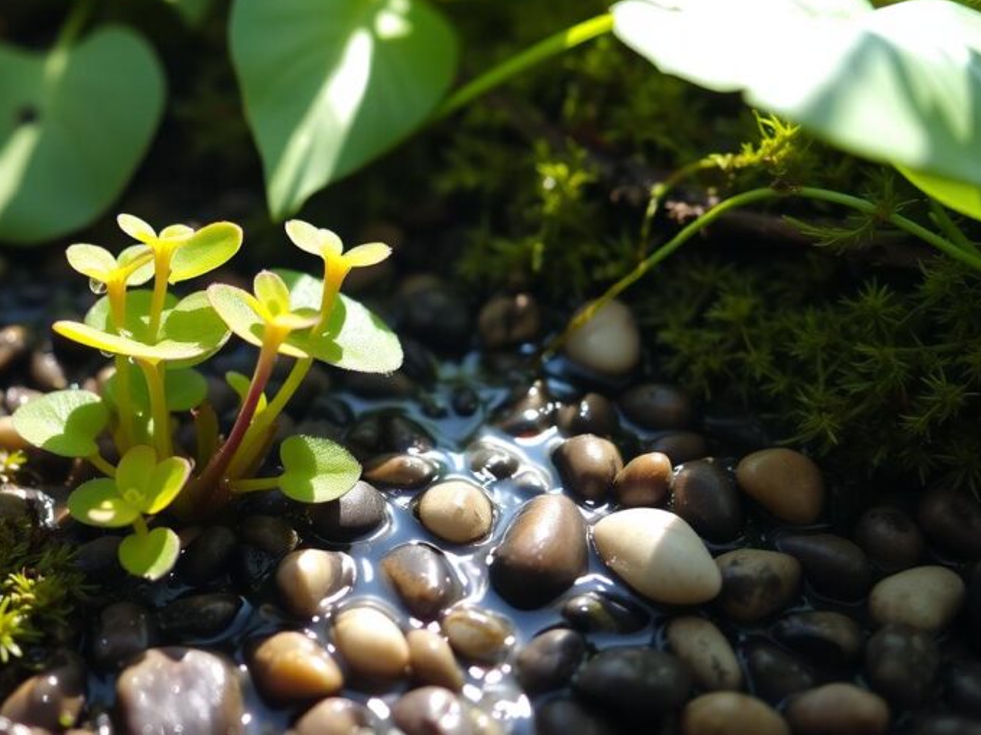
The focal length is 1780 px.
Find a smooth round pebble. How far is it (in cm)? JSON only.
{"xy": [658, 556], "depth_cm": 25.5}
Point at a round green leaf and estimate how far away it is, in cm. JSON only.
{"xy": [331, 64], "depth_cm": 29.9}
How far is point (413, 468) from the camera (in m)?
0.276
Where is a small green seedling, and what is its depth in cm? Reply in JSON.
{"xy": [179, 389], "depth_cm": 26.8}
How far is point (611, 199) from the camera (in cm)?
30.2
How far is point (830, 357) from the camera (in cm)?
27.4
